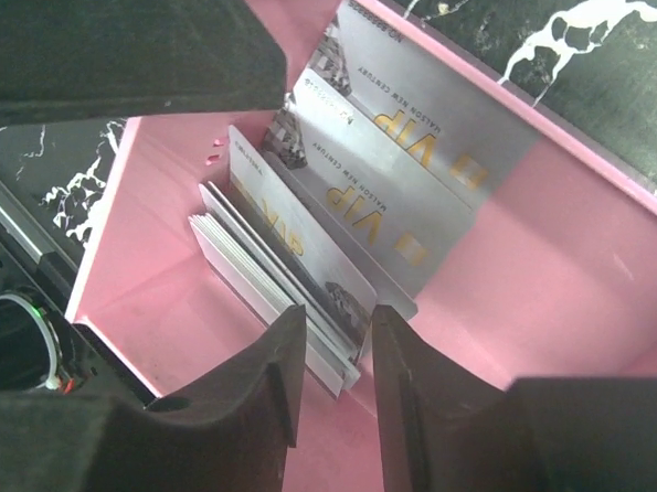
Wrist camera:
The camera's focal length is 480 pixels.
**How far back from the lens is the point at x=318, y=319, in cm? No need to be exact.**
18 centimeters

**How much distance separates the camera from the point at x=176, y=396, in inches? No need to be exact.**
3 inches

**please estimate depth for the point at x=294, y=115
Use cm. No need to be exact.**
19 centimeters

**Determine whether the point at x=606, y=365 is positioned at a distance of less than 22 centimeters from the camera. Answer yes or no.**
yes

